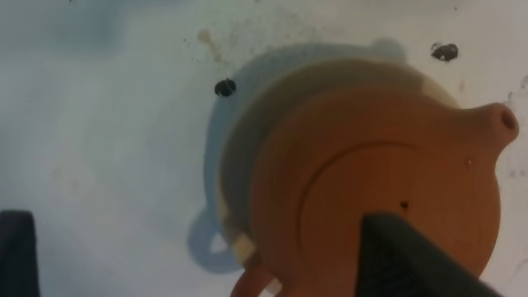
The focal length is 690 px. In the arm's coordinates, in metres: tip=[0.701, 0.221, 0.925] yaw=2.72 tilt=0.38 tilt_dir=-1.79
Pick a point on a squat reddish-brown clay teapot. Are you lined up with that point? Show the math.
Squat reddish-brown clay teapot: pixel (357, 150)
Spot straight below the gripper: (223, 127)
Error right in the picture ≈ 0.045 m
Error up in the picture ≈ -0.001 m
Picture right, in the arm's axes = (cos(yaw), sin(yaw)) = (cos(2.72), sin(2.72)) = (-0.912, 0.409)
Picture up, in the arm's axes = (-sin(yaw), cos(yaw)) = (-0.409, -0.912)
Move = error right × picture right + error up × picture up = 0.045 × (-0.912, 0.409) + (-0.001) × (-0.409, -0.912) = (-0.041, 0.019) m
Target = tip + move = (0.701, 0.221) + (-0.041, 0.019) = (0.660, 0.240) m
Distance to move = √((-0.041)² + 0.019²) = 0.045 m
Lined up (within 0.02 m)? 0.045 ≥ 0.02, so no
